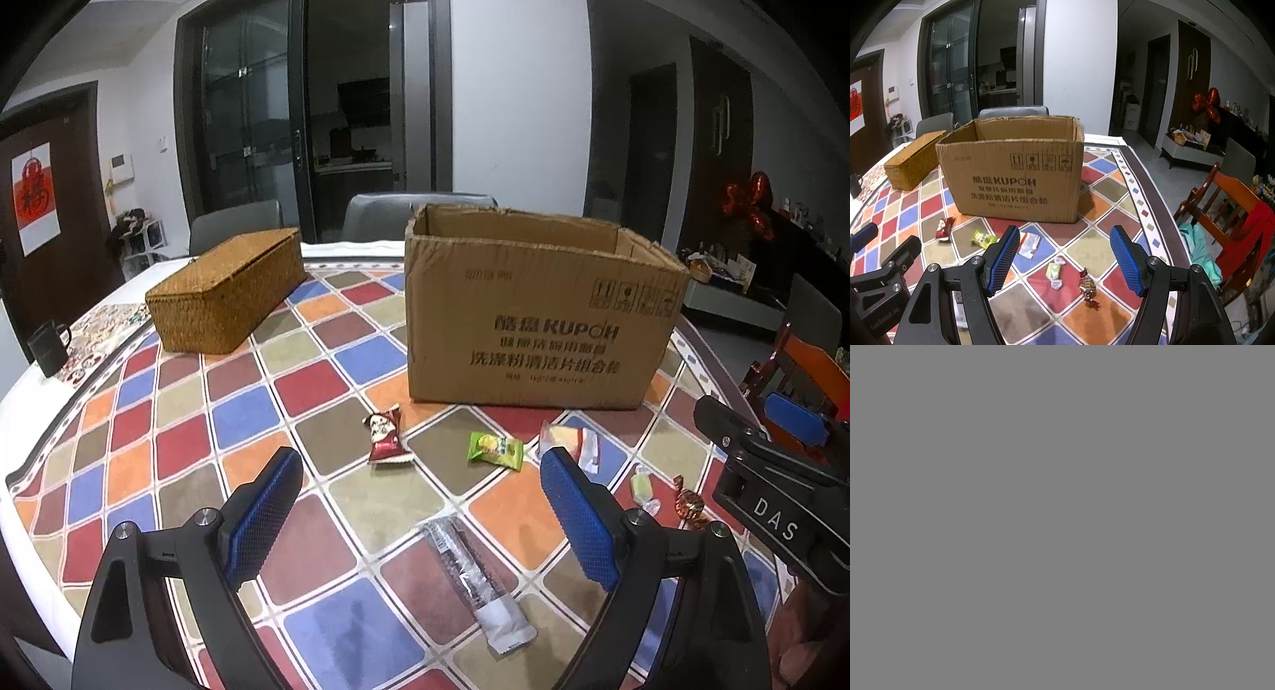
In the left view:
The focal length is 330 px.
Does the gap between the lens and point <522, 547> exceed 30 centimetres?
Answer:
No.
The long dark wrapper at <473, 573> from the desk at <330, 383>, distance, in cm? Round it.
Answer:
Approximately 23 centimetres.
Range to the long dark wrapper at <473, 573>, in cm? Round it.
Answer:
Approximately 16 centimetres.
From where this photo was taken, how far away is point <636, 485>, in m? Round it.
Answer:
Approximately 0.20 metres.
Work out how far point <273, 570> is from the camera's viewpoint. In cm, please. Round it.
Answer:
Approximately 17 centimetres.
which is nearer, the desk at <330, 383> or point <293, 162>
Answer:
The desk at <330, 383>.
